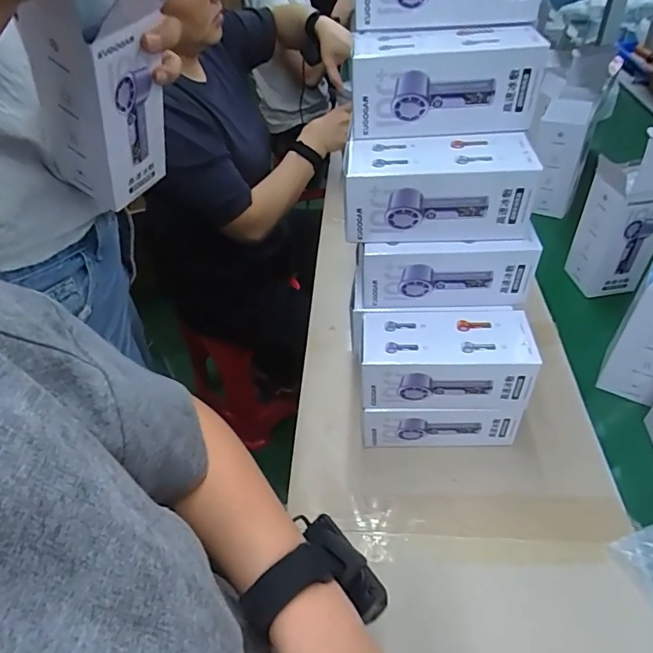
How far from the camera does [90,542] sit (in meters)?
0.16

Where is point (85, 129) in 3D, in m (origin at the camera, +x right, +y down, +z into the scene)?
(-0.194, -0.158, 0.377)

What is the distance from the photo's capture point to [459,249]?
0.44 metres

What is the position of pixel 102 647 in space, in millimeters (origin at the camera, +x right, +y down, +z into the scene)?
(-69, 100, 145)

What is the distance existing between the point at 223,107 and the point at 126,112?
0.56m

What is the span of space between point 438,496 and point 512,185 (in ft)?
1.02

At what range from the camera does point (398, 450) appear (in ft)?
1.74

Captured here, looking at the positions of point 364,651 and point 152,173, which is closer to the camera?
point 364,651

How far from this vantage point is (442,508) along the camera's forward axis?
0.48 metres

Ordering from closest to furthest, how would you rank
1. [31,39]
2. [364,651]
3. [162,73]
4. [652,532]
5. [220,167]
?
1. [364,651]
2. [31,39]
3. [162,73]
4. [652,532]
5. [220,167]

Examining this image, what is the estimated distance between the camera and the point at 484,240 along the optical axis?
1.433 feet

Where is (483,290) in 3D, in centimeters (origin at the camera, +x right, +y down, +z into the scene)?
(15.4, -3.6, 46.1)

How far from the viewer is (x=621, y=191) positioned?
59.5 centimetres

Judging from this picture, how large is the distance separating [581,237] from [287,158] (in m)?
0.56

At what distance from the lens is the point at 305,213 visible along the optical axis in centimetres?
104.9

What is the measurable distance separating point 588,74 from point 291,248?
0.68 metres

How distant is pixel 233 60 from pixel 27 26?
739 mm

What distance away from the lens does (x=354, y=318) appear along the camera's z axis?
49.2 cm

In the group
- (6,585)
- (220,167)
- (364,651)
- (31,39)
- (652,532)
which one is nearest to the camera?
(6,585)

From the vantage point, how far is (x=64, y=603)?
146 millimetres

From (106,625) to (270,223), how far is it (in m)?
1.02

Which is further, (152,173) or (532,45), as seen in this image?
(152,173)

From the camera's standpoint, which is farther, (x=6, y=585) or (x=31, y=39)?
(x=31, y=39)
